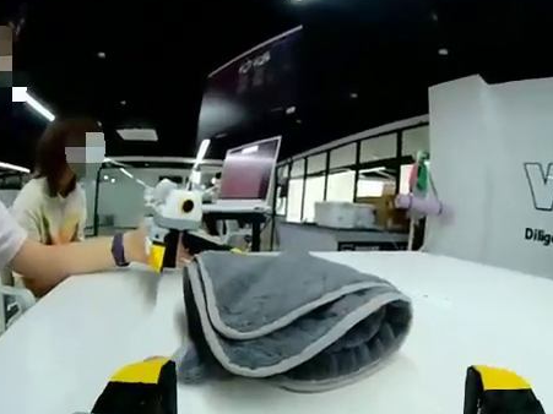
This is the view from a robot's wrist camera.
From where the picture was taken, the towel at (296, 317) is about 0.153 metres away.
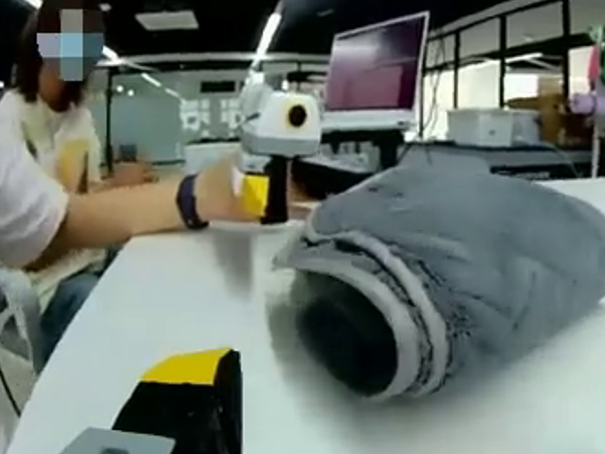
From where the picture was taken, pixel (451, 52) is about 4.927 metres away.
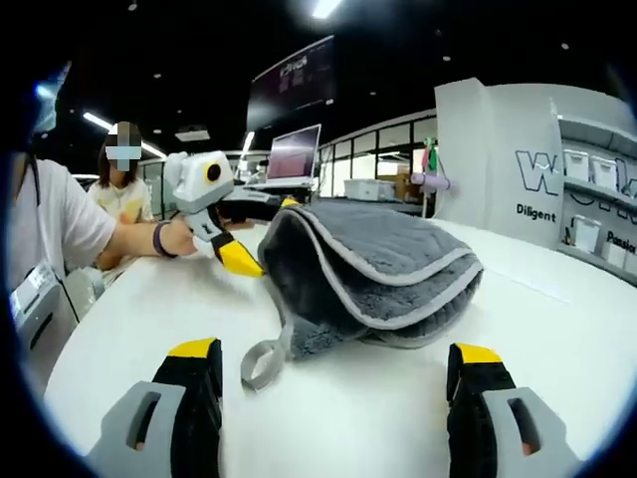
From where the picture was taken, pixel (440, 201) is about 2.416 metres away.
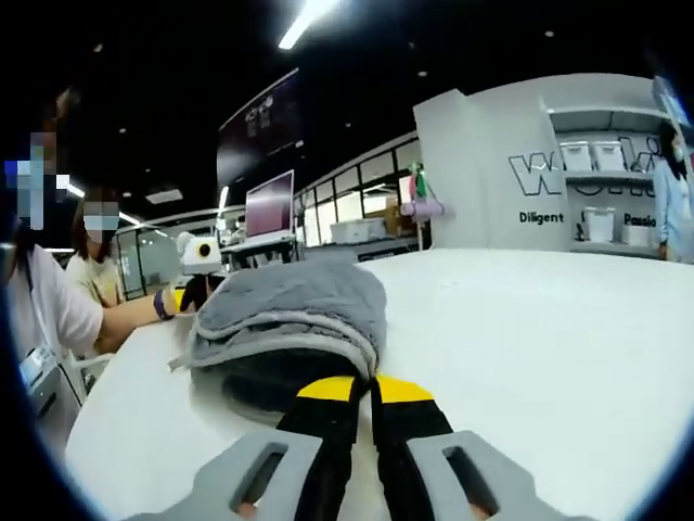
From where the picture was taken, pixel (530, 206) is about 1.906 metres away.
